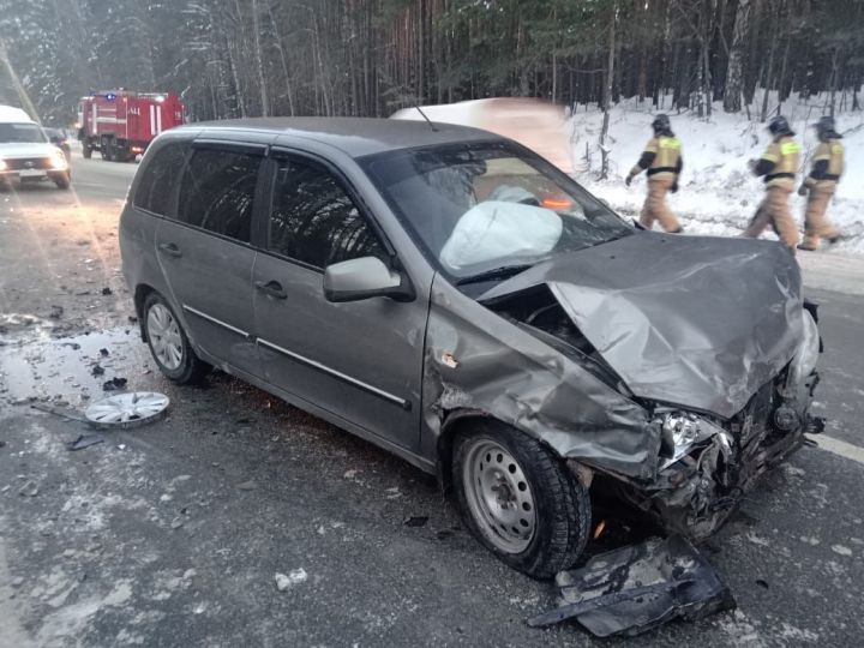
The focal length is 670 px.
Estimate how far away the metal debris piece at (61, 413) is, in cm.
446.5
